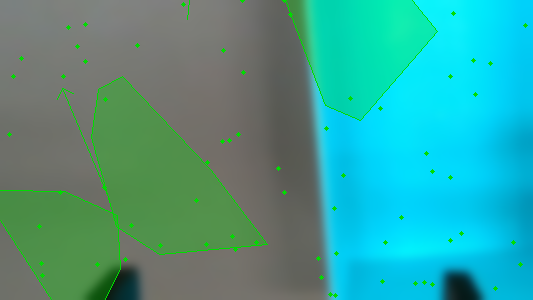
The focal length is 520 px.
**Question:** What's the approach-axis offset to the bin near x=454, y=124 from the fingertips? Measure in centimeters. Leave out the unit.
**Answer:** 36.3

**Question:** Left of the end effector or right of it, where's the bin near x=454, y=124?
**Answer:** right

